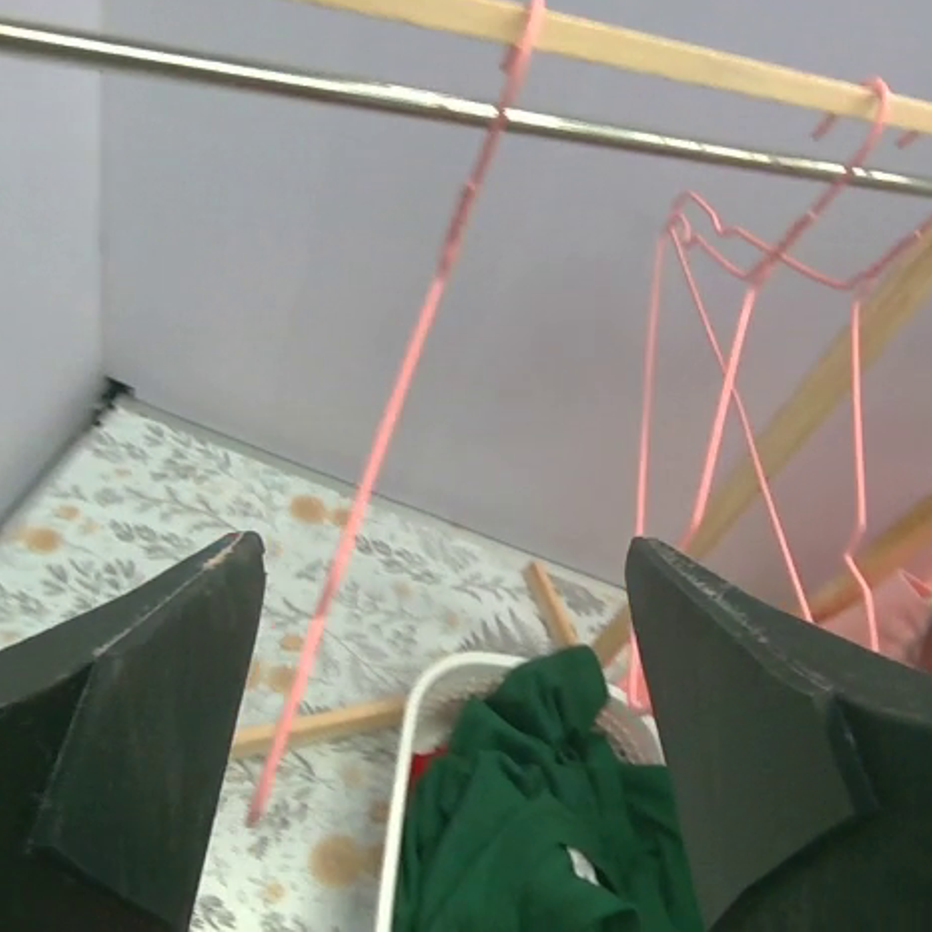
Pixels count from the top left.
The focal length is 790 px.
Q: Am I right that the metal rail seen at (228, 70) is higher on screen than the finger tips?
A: Yes.
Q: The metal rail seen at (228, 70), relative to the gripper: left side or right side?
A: Going by the photo, left.
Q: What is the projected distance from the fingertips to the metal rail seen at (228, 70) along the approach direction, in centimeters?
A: Around 16.1 centimeters forward.
